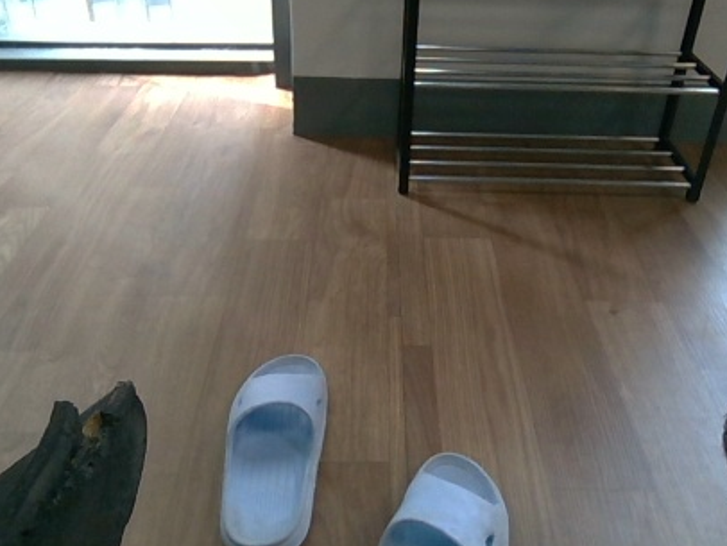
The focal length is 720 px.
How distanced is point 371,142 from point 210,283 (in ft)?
1.64

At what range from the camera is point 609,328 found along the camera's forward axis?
2.916 ft

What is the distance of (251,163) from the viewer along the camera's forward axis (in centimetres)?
126.2

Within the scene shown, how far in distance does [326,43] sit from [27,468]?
48.96 inches

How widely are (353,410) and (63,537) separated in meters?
0.71

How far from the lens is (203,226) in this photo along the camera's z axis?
42.95 inches

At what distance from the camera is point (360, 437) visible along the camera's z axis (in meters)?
0.75

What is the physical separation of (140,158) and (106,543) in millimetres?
1276

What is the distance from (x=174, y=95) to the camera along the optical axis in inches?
60.49

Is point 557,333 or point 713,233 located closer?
point 557,333

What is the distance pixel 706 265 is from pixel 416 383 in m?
0.48

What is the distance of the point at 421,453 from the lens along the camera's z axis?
0.73 m

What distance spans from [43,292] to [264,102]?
2.292ft

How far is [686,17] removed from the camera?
1.20m

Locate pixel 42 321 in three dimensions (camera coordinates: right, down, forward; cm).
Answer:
(-40.7, 6.1, 90.4)

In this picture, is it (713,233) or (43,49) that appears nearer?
(713,233)

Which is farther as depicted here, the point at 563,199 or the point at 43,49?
the point at 43,49

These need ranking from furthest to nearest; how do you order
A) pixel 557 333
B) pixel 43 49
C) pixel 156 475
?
pixel 43 49
pixel 557 333
pixel 156 475

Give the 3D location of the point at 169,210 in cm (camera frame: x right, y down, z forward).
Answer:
(-30.8, -10.0, 113.4)

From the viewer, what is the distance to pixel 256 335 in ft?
2.88

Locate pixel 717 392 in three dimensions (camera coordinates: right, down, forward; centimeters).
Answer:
(39.5, 13.4, 79.7)

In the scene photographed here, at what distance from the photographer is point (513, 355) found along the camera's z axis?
2.791 feet

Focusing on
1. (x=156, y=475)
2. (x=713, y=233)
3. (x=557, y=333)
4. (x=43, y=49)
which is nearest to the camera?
(x=156, y=475)
